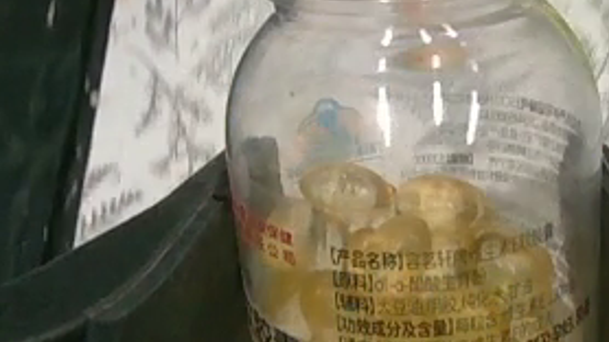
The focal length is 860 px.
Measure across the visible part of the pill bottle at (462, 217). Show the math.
True span ≈ 4.7 cm
Opposite edges: (235, 217), (596, 217)
Span in pixels = 596 - 235 = 361 px
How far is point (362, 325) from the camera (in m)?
0.10
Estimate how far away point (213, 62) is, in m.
0.45
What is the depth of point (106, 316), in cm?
7.5
